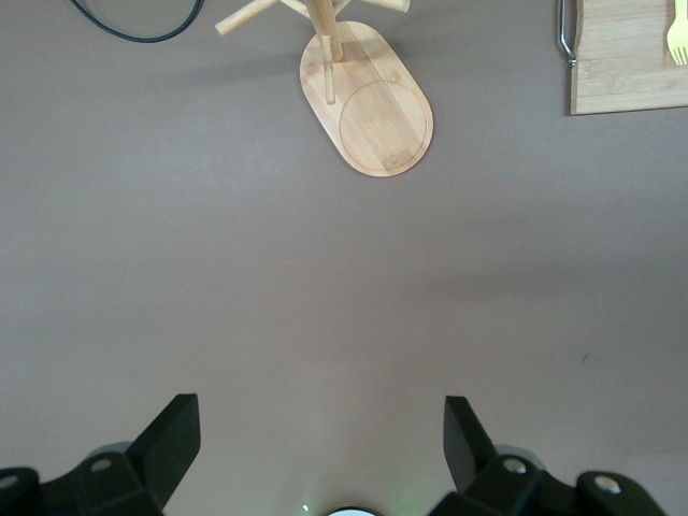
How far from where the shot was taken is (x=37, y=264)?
646mm

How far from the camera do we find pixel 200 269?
2.086 ft

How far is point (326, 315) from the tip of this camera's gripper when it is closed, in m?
0.477

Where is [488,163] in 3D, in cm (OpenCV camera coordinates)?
(19.9, -13.9, 58.6)

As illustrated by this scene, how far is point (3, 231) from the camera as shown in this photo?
63.8cm

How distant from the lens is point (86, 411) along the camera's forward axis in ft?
2.275

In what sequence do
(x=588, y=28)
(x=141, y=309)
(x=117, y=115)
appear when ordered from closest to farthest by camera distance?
(x=588, y=28)
(x=117, y=115)
(x=141, y=309)

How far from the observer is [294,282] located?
632 millimetres

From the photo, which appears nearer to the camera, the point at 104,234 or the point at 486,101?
the point at 486,101

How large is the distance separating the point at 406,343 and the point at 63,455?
62.1 cm

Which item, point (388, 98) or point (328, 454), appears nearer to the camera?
point (388, 98)

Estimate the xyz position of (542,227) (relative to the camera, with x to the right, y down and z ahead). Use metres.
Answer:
(0.282, -0.051, 0.599)

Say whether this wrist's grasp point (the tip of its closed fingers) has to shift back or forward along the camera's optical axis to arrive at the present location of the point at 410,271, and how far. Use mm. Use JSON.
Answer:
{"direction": "forward", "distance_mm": 456}

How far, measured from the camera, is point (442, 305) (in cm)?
62.9

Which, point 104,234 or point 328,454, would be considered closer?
point 104,234

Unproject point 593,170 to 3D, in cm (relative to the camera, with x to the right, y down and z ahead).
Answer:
(34.6, -13.0, 58.1)

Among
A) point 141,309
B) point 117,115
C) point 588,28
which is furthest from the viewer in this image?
point 141,309

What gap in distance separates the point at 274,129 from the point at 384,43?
0.188 meters

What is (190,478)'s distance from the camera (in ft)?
2.330

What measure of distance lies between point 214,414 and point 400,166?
1.622 feet

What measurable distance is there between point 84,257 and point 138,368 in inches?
7.67

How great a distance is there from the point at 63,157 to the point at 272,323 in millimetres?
395

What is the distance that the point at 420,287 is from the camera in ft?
2.049

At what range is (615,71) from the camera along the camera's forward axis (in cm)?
54.0

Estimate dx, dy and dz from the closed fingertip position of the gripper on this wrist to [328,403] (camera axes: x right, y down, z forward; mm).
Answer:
(-20, 165, 505)

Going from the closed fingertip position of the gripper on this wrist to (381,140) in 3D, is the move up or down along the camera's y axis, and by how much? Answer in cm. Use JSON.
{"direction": "up", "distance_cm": 23.2}

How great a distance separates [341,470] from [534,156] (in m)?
0.577
